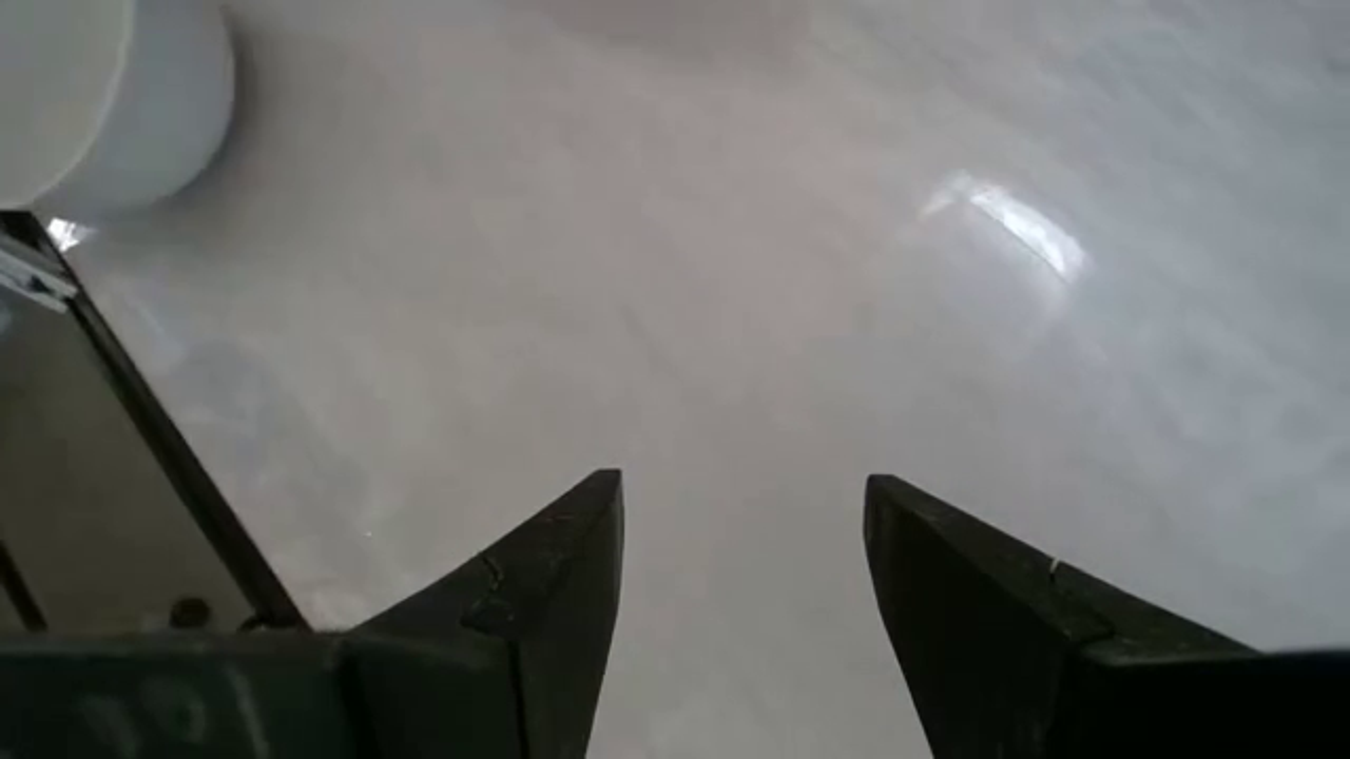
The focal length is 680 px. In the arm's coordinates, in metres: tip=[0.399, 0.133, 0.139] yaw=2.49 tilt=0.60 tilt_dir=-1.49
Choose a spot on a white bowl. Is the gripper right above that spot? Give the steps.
White bowl: at (119, 123)
Spot straight below the gripper: (875, 464)
Error right in the picture ≈ -0.292 m
Error up in the picture ≈ 0.140 m
Picture right, in the arm's axes = (cos(yaw), sin(yaw)) = (cos(2.49), sin(2.49)) = (-0.795, 0.606)
Picture up, in the arm's axes = (-sin(yaw), cos(yaw)) = (-0.606, -0.795)
Move = error right × picture right + error up × picture up = -0.292 × (-0.795, 0.606) + 0.140 × (-0.606, -0.795) = (0.147, -0.288) m
Target = tip + move = (0.399, 0.133) + (0.147, -0.288) = (0.546, -0.155) m
Distance to move = √(0.147² + (-0.288)²) = 0.323 m
Lined up (within 0.02 m)? 0.323 ≥ 0.02, so no
